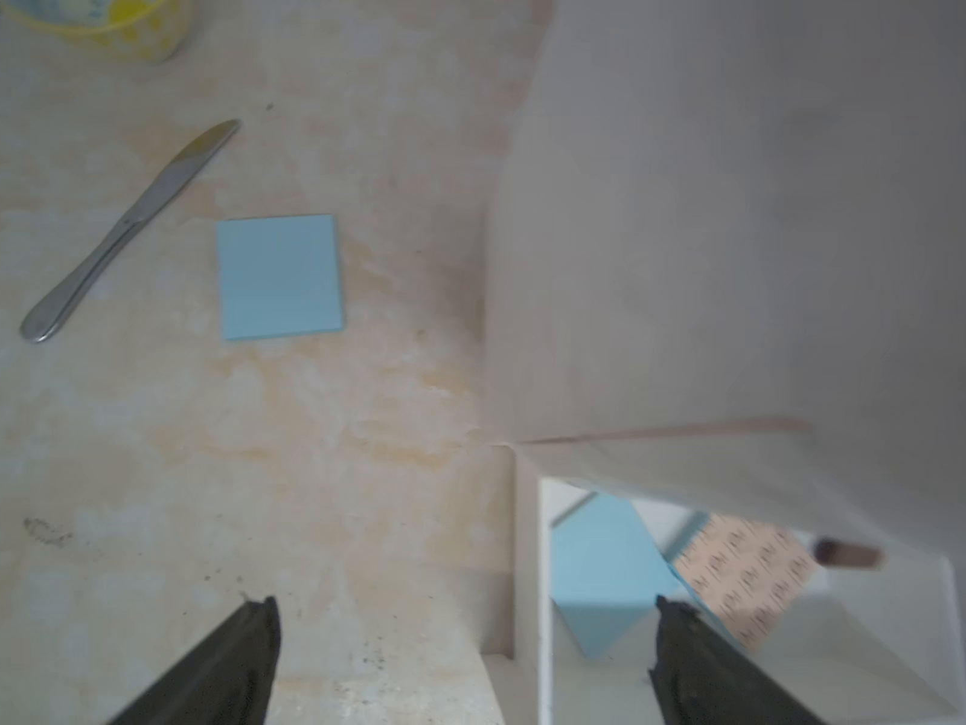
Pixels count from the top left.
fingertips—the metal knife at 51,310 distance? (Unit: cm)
roughly 31.2 centimetres
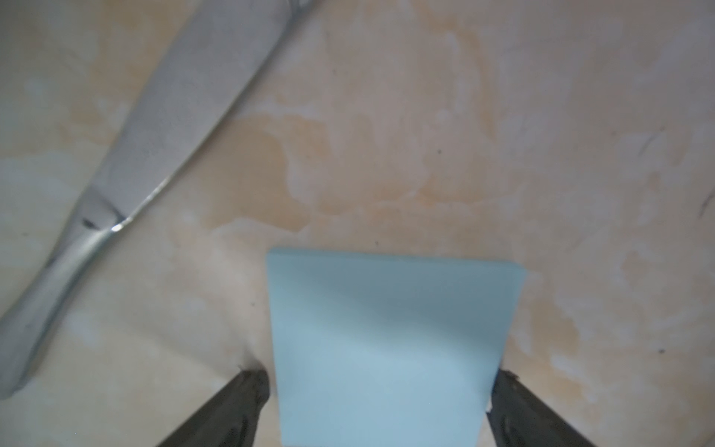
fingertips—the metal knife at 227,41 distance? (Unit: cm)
roughly 10.5 centimetres
